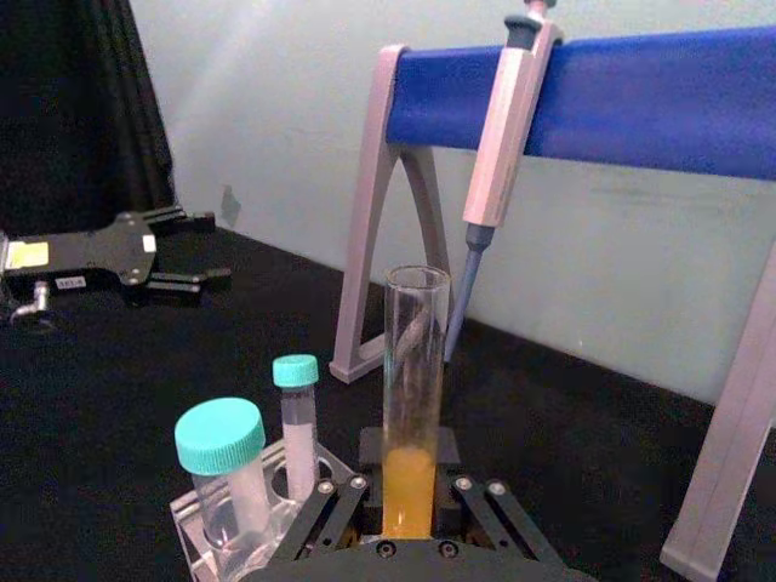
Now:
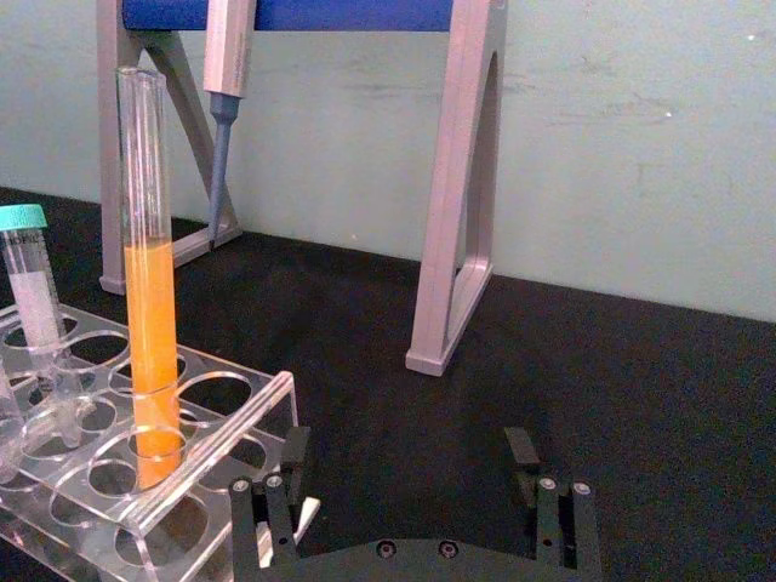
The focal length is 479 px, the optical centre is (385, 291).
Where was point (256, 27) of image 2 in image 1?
[524, 153]
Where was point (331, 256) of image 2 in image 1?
[554, 364]
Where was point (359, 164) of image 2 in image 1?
[600, 270]
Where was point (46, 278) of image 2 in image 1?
[312, 428]
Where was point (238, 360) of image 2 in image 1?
hidden
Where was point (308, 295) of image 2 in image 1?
[531, 417]
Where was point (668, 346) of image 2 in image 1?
out of view
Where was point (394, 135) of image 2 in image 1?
[650, 246]
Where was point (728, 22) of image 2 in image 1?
out of view
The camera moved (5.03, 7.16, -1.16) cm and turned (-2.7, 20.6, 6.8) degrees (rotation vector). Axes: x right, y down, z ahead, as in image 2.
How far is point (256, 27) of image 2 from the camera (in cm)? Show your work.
Match in image 1: (524, 153)
Lens distortion: small
Corrected for the turn = (524, 153) rotated by (2.7, -20.6, -6.8) degrees = (331, 128)
Shift in y = 128 - 27 = 101 px
Pixels from centre = 128 - 291 = -163 px
Depth = (focal length * move down - pixels from centre * move ahead) / shift = (479 * 7.16 - (-163) * (-1.16)) / 101 = (3429.64 - 189.08) / 101 = 3240.56 / 101 = 32.1 cm
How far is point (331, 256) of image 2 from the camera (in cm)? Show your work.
Match in image 1: (554, 364)
Lens distortion: small
Corrected for the turn = (554, 364) rotated by (2.7, -20.6, -6.8) degrees = (381, 328)
Shift in y = 328 - 256 = 72 px
Pixels from centre = 328 - 291 = 37 px
Depth = (focal length * move down - pixels from centre * move ahead) / shift = (479 * 7.16 - 37 * (-1.16)) / 72 = (3429.64 - (-42.92)) / 72 = 3472.56 / 72 = 48.2 cm
